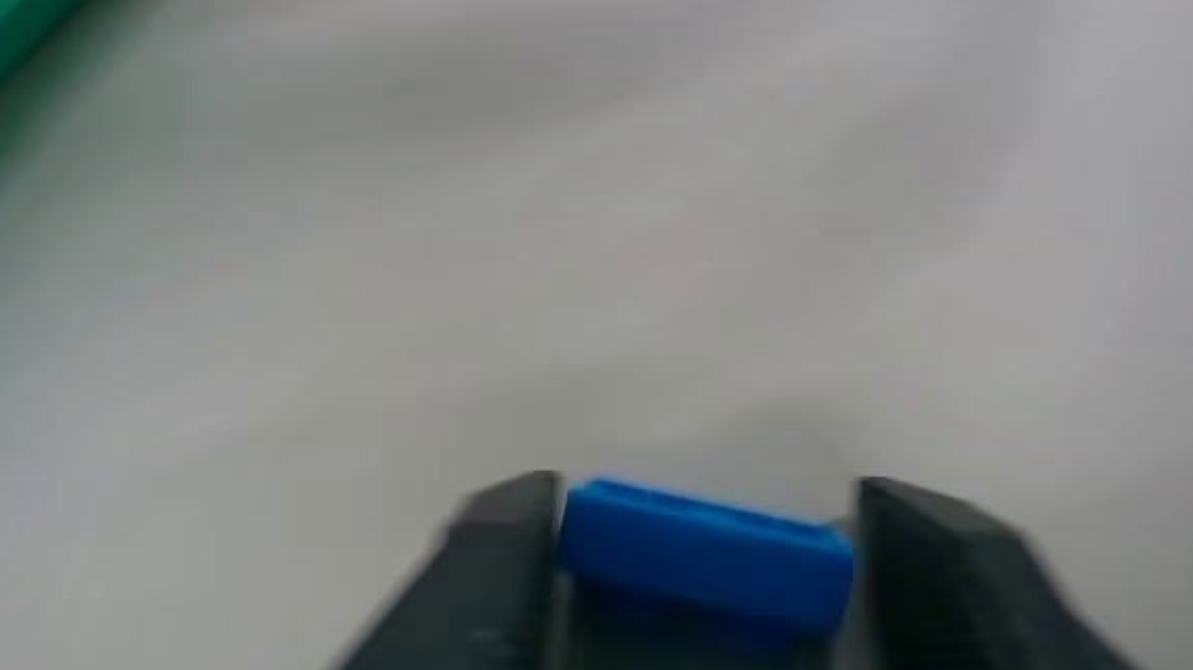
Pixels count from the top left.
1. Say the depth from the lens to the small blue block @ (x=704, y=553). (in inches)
3.6
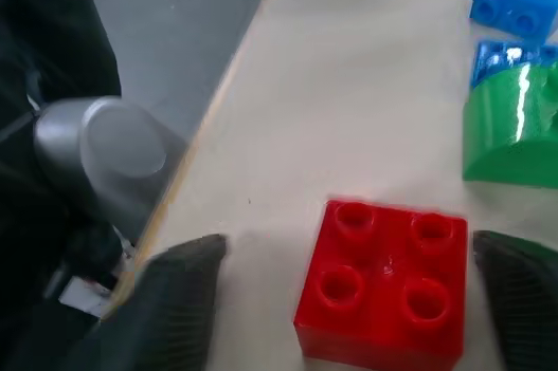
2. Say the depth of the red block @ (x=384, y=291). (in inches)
3.2
